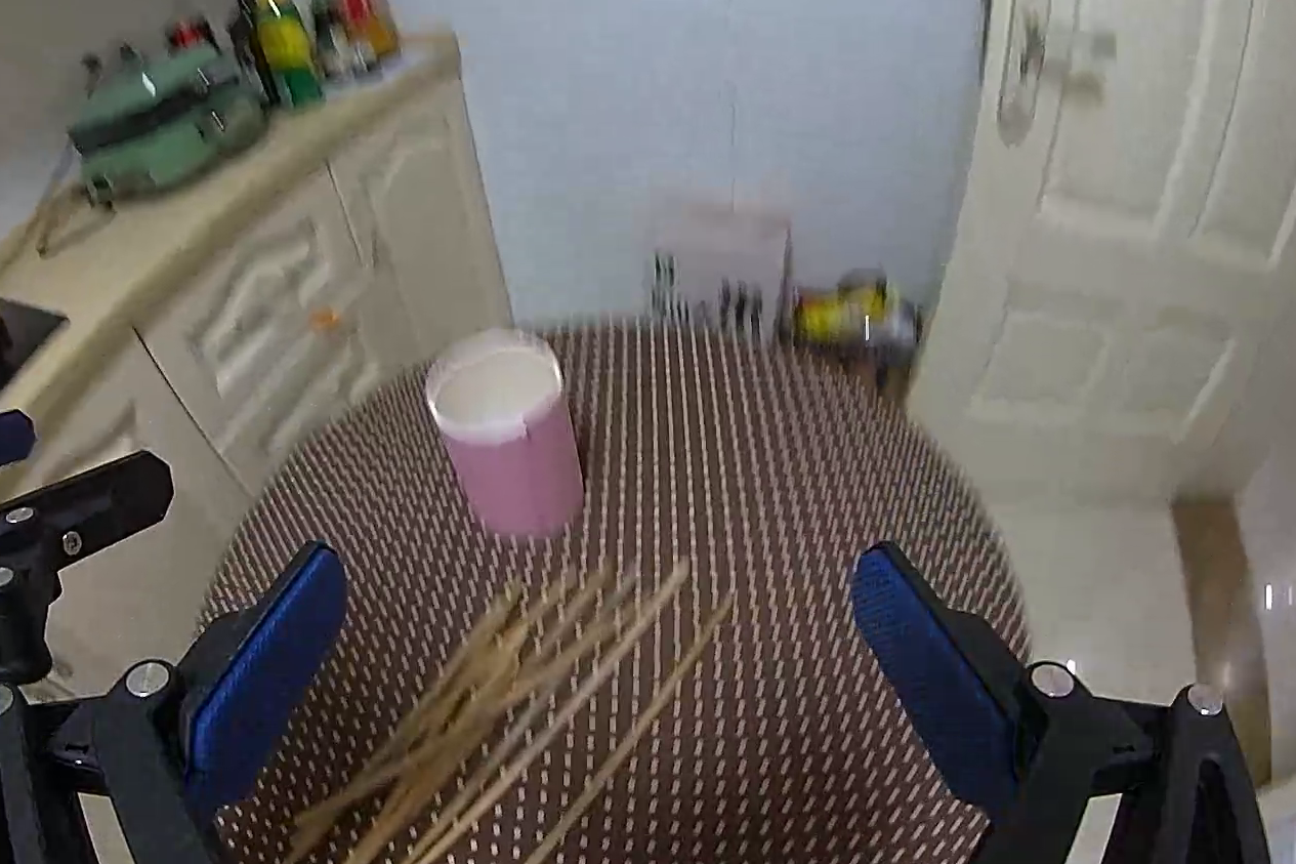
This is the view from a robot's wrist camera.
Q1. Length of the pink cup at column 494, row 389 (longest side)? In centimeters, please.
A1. 13.6cm

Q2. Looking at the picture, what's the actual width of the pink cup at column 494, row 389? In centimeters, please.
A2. 7.2cm

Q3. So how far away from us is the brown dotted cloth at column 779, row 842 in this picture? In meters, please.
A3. 0.244m

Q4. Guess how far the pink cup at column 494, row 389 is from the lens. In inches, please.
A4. 15.3in

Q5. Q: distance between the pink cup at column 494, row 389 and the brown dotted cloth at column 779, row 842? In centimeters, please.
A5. 31.1cm

